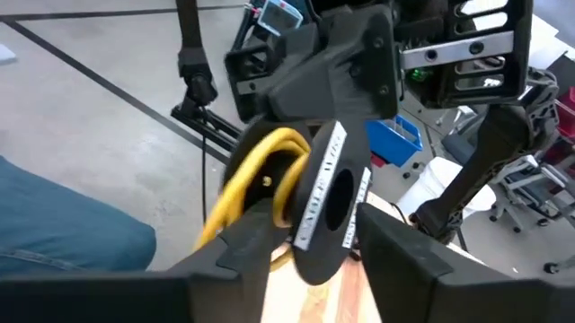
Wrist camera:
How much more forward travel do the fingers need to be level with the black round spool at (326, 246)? 7 mm from the fingertips.
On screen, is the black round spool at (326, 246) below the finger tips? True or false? True.
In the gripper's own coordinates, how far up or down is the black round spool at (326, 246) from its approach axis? You'd move 21 mm down.
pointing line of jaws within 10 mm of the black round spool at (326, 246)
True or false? false
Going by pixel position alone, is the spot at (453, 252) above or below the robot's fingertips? In the 2D image, the spot at (453, 252) is below the robot's fingertips.
